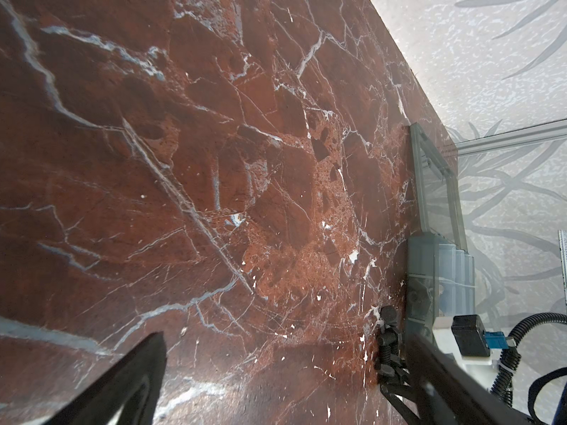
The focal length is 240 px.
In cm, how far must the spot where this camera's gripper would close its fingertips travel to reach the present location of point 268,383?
13.3

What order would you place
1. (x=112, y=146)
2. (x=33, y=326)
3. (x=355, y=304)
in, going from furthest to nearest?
(x=355, y=304) > (x=112, y=146) > (x=33, y=326)

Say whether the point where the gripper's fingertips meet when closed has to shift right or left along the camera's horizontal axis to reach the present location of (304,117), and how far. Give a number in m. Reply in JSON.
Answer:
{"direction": "right", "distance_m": 0.020}

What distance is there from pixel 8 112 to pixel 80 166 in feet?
0.103

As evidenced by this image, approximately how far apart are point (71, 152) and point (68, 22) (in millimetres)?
63

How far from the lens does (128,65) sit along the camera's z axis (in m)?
0.143

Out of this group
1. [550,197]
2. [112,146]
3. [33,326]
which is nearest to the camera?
[33,326]

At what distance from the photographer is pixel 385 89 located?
0.388m

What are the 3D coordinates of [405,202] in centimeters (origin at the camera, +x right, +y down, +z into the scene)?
(22.0, -1.6, 42.3)

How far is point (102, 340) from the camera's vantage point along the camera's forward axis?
128 millimetres

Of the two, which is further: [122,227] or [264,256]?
[264,256]

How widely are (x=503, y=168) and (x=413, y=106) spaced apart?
1.439ft

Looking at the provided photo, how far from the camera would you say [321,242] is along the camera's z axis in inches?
10.07

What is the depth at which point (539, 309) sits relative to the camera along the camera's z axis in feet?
1.909

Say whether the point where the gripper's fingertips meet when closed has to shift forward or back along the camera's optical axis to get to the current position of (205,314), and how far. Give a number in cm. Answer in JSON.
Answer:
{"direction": "forward", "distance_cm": 7.1}

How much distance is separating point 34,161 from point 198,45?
0.121m

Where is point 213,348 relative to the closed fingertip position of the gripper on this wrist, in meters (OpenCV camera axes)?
(-0.051, 0.039, 0.073)

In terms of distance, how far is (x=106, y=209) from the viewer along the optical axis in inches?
5.20

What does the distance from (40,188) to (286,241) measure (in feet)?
0.532

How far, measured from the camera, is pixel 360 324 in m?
0.300

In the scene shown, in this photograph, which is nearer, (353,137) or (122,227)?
(122,227)

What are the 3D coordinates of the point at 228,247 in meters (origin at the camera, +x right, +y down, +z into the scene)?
(-0.041, 0.025, 0.181)

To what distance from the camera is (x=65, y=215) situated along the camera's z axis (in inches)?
4.75

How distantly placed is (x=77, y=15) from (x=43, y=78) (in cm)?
3.9

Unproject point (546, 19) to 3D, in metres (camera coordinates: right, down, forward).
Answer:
(0.447, -0.307, 0.392)

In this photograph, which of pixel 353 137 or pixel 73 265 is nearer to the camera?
pixel 73 265

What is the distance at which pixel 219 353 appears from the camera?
171 millimetres
